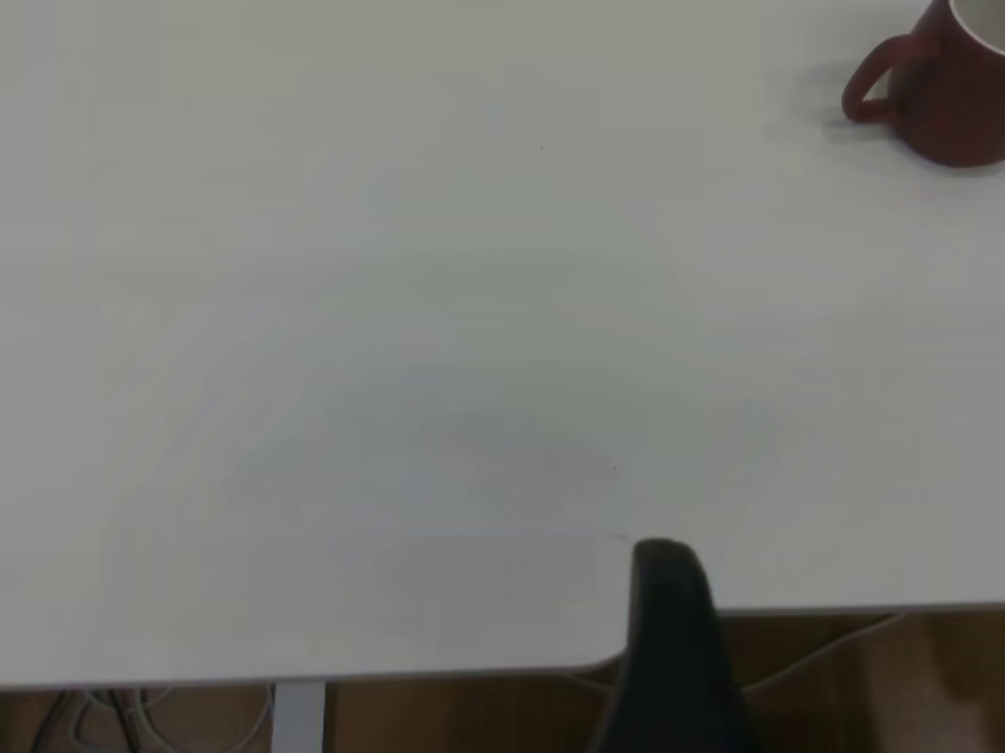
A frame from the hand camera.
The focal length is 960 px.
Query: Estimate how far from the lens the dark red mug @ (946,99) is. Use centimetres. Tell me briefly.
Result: 53.8 centimeters or so.
